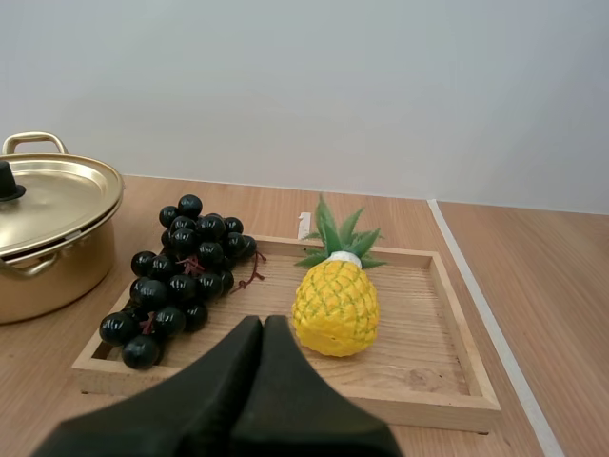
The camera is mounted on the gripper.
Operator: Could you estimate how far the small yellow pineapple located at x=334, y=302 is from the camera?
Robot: 230 mm.
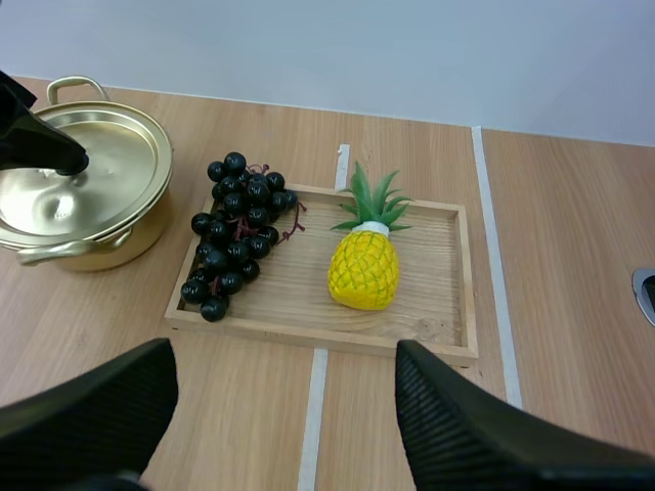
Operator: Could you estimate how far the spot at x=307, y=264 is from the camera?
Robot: 377 mm.
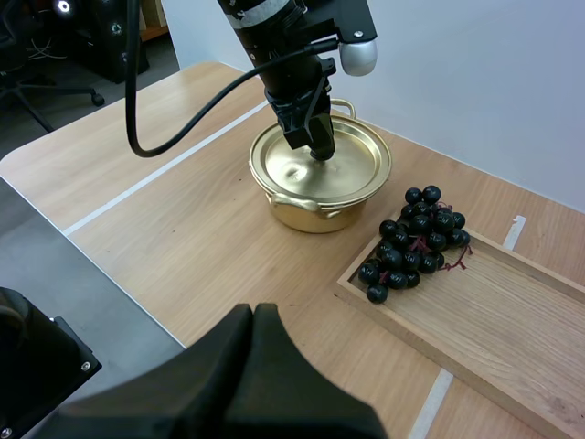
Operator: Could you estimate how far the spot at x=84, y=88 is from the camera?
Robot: 1827 mm.
